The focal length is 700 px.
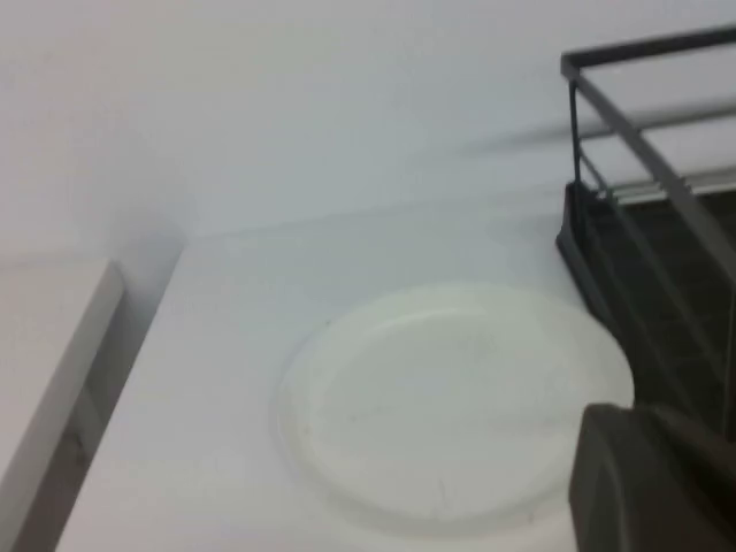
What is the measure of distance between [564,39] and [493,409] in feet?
0.953

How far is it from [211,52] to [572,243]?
294 millimetres

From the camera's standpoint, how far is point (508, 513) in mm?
327

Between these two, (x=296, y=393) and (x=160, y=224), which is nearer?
(x=296, y=393)

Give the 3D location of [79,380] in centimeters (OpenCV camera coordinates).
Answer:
(-20.8, 6.5, 51.4)

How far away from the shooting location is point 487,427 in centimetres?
37.5

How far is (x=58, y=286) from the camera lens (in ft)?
1.898

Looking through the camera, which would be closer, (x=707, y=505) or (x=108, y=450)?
(x=707, y=505)

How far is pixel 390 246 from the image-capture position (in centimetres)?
55.1

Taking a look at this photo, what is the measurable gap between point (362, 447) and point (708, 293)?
25.1cm

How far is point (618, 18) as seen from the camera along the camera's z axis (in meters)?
0.506

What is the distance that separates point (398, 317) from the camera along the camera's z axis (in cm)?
46.9

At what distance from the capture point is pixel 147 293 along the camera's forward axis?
636 mm

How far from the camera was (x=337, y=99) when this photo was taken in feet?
1.762

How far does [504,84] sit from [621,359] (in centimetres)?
24.3

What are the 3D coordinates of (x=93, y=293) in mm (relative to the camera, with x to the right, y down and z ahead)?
(-218, 2, 567)

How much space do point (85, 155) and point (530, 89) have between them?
1.157ft

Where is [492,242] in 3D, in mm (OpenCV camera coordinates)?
(99, -38, 538)

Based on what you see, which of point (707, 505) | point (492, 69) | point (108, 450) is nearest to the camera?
point (707, 505)

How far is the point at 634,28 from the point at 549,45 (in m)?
0.061

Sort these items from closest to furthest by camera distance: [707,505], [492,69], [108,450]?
1. [707,505]
2. [108,450]
3. [492,69]

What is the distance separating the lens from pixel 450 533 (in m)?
0.321

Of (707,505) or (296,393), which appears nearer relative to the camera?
(707,505)
